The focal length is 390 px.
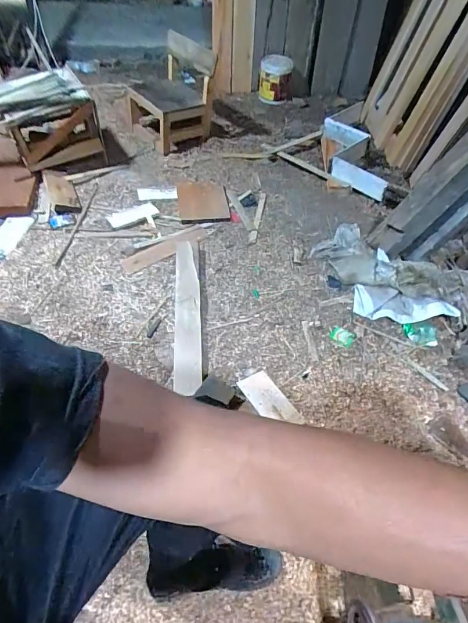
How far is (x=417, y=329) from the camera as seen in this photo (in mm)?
1213

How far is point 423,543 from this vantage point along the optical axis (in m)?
0.197

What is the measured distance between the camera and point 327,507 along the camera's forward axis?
205 millimetres

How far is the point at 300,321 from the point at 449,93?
4.086 ft

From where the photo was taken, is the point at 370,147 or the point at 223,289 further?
the point at 370,147

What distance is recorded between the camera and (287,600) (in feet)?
2.494

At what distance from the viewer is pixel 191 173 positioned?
72.10 inches

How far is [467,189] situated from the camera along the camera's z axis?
46.08 inches

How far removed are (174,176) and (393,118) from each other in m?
1.088

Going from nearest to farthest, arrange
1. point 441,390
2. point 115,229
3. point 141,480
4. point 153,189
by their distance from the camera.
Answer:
point 141,480
point 441,390
point 115,229
point 153,189

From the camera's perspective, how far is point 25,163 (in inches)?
65.65

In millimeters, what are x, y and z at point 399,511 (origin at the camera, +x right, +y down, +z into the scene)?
(85, 104, 199)

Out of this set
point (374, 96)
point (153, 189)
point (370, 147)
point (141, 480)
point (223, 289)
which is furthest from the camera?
point (374, 96)

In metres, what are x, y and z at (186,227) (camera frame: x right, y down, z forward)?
(-0.188, -0.333, 1.531)

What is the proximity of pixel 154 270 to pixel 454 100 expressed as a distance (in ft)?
4.726

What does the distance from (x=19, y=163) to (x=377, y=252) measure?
1.565 m

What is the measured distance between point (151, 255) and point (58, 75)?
0.906m

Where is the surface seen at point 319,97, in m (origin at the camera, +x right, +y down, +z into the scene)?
(0.547, -1.376, 2.479)

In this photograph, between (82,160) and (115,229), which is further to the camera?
(82,160)

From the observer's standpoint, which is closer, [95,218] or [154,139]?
[95,218]

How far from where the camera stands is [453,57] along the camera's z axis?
1.547 m

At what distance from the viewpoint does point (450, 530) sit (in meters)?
0.196

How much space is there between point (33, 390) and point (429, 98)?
6.683 feet
